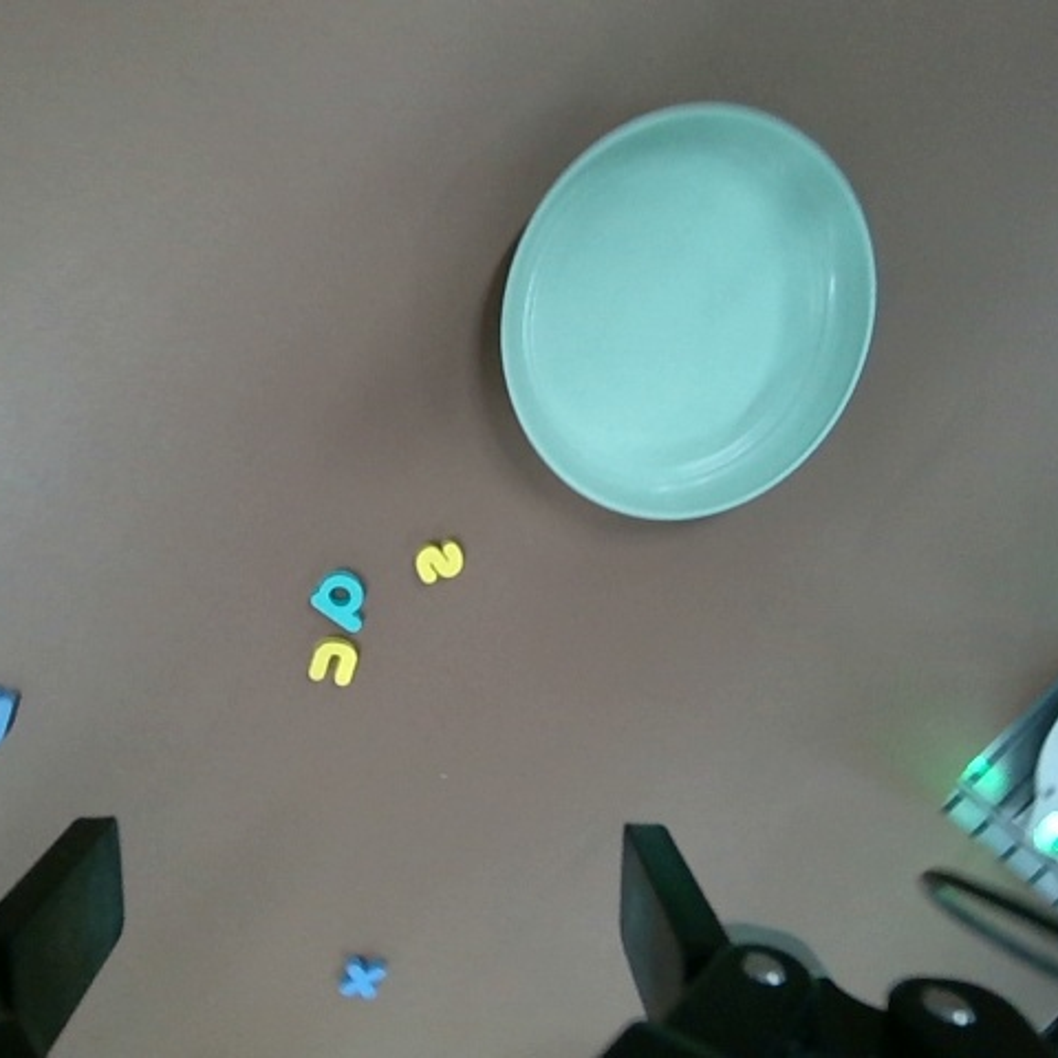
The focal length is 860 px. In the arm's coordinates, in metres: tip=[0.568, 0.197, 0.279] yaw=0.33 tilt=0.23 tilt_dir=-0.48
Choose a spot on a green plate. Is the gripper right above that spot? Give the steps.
Green plate: pixel (686, 309)
Spot straight below the gripper: (316, 493)
Error right in the picture ≈ 0.194 m
Error up in the picture ≈ 0.088 m
Picture right, in the arm's axes = (cos(yaw), sin(yaw)) = (cos(0.33), sin(0.33)) = (0.946, 0.324)
Picture up, in the arm's axes = (-sin(yaw), cos(yaw)) = (-0.324, 0.946)
Move = error right × picture right + error up × picture up = 0.194 × (0.946, 0.324) + 0.088 × (-0.324, 0.946) = (0.155, 0.146) m
New position = tip + move = (0.568, 0.197) + (0.155, 0.146) = (0.723, 0.343) m
Length of the move = √(0.155² + 0.146²) = 0.213 m
Lined up (within 0.02 m)? 0.213 ≥ 0.02, so no
